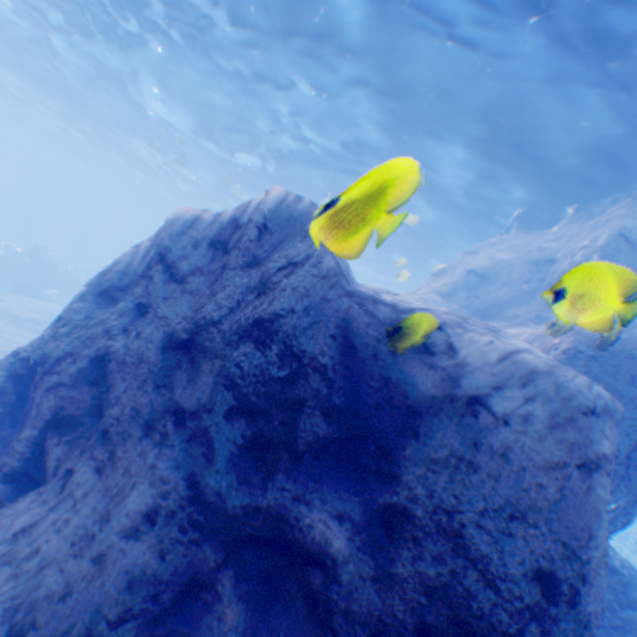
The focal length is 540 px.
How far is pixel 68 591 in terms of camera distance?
4435mm

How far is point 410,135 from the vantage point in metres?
16.9

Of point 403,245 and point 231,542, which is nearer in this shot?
point 231,542

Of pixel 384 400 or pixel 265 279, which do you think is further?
pixel 265 279

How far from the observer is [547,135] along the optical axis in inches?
538

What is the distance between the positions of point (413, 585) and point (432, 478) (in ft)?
2.69

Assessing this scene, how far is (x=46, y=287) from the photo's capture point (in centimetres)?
3482

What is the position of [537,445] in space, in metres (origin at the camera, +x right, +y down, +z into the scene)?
(1.67, 0.99, 4.31)

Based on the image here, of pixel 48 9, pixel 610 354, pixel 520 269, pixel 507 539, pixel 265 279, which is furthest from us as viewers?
pixel 48 9

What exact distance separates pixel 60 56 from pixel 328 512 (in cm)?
2784

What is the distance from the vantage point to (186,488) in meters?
4.84

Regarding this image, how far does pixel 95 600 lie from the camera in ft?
14.5

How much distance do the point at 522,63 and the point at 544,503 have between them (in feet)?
33.7

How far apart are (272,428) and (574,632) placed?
9.47 feet

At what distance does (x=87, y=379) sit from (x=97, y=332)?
75cm

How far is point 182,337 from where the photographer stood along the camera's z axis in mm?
5493

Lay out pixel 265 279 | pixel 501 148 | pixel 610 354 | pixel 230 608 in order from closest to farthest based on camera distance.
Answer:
pixel 230 608
pixel 265 279
pixel 610 354
pixel 501 148

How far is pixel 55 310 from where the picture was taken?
31.3 metres

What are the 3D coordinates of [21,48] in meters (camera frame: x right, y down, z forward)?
(-15.17, -13.67, 26.85)

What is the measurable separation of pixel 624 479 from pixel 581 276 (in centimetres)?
616

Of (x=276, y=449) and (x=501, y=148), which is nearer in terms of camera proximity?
(x=276, y=449)

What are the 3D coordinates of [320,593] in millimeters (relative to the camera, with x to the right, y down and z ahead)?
(-1, 2295, 4488)

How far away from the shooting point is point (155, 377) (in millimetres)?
5492
